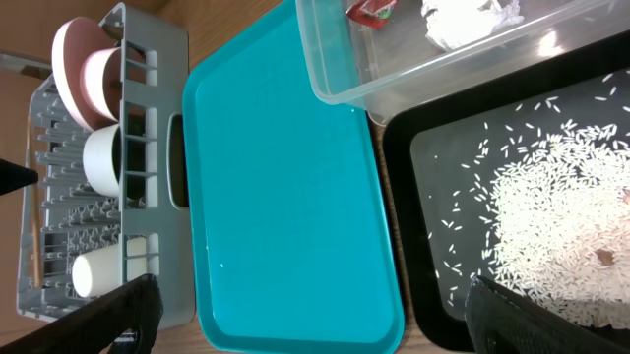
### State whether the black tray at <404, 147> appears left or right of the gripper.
Right for the black tray at <404, 147>.

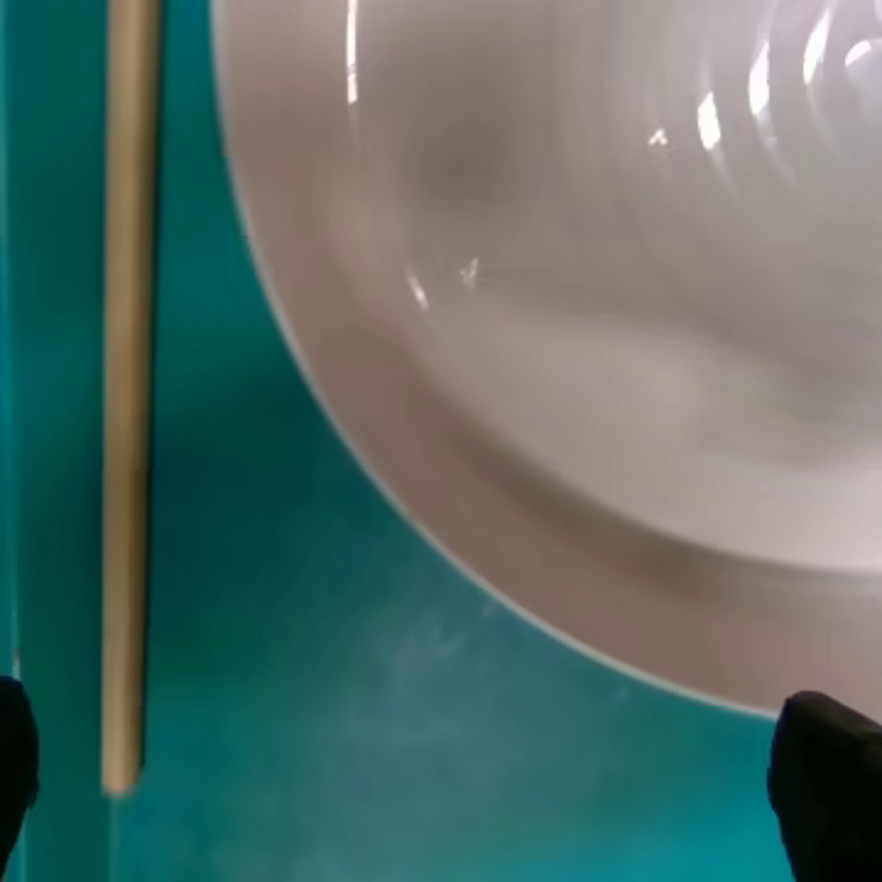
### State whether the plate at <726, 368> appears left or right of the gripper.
Right for the plate at <726, 368>.

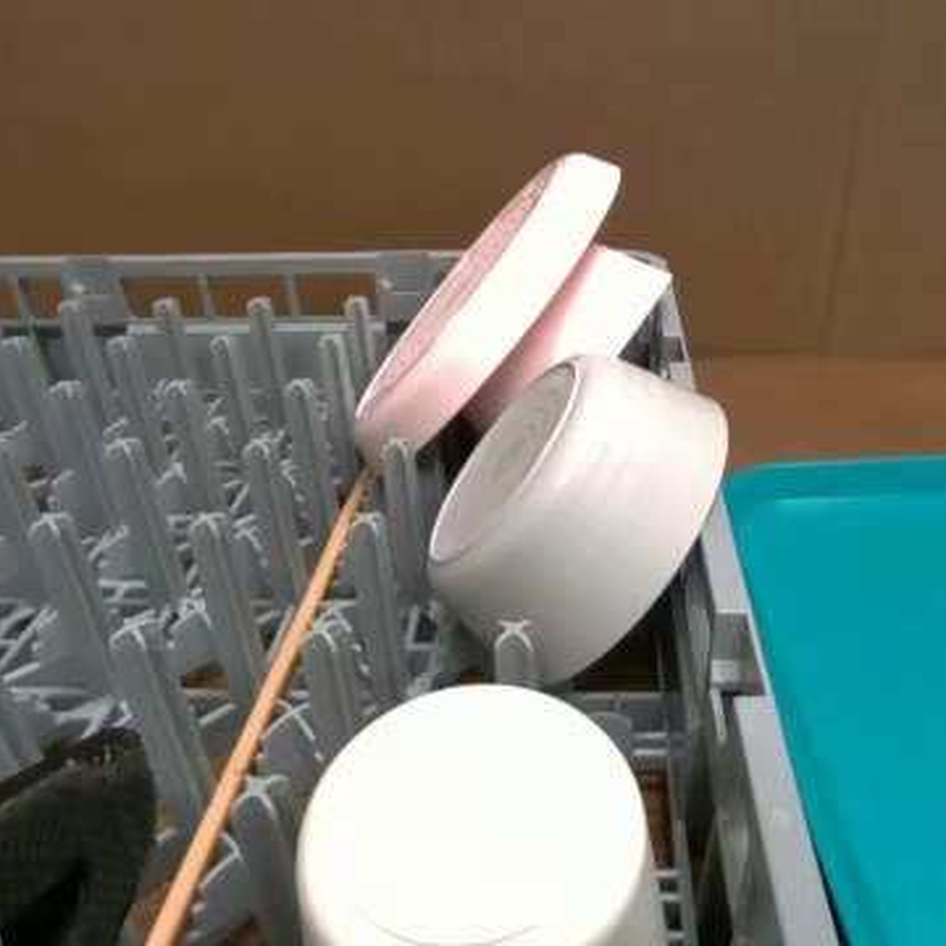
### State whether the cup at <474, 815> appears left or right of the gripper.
Left for the cup at <474, 815>.

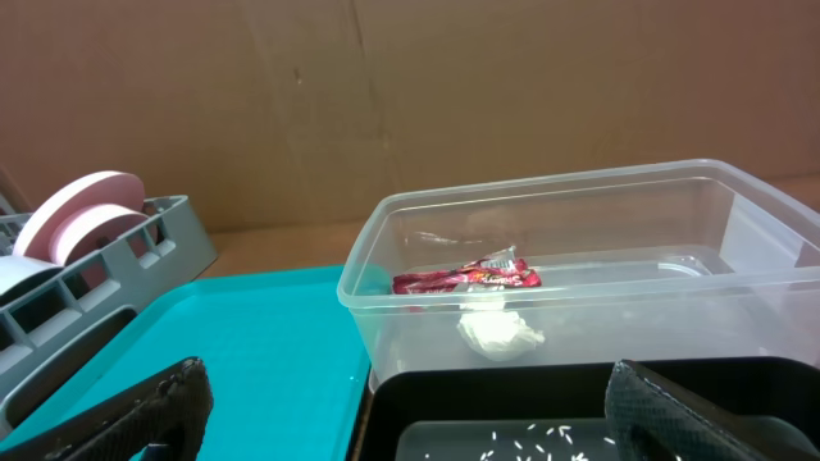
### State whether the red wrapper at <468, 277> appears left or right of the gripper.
Right for the red wrapper at <468, 277>.

